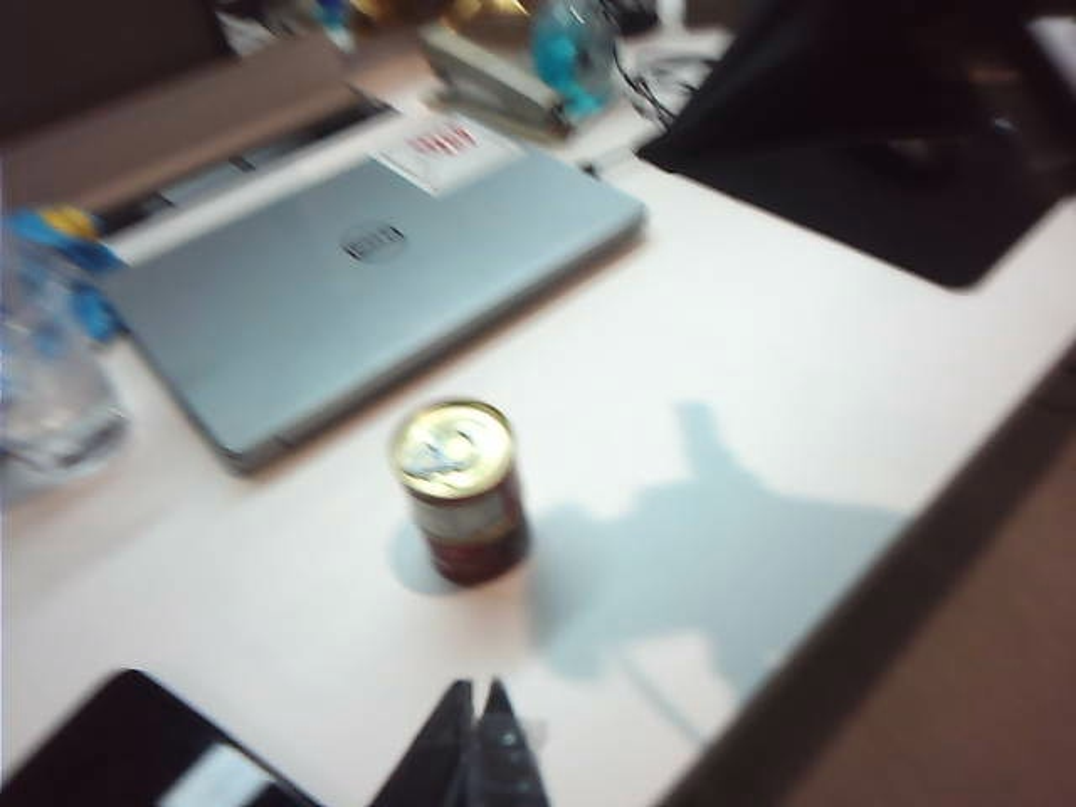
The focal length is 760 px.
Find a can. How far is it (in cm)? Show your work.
Location: (454, 449)
Edges: (433, 406), (503, 570)
Size in the image = √((503 − 433)² + (570 − 406)²) = 178 px
Physical size ≈ 8.5 cm
Depth = focal length × physical size ÷ size in the image = 760 × 8.5 ÷ 178 = 36.3 cm
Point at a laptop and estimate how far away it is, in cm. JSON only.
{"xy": [274, 320], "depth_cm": 48.3}
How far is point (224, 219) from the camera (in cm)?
60.0
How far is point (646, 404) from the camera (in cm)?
43.6
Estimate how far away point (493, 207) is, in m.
0.551
